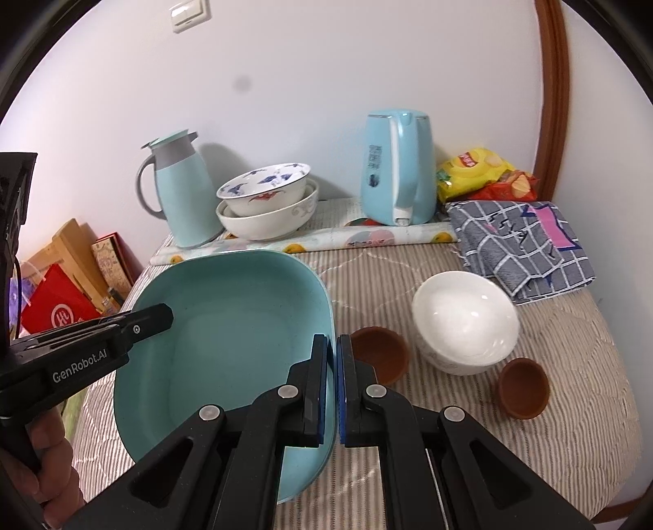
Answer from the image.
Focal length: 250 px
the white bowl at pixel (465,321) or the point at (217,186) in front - the white bowl at pixel (465,321)
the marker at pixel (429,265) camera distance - no marker in view
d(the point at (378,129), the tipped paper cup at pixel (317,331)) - tipped paper cup not found
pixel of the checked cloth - (518,245)
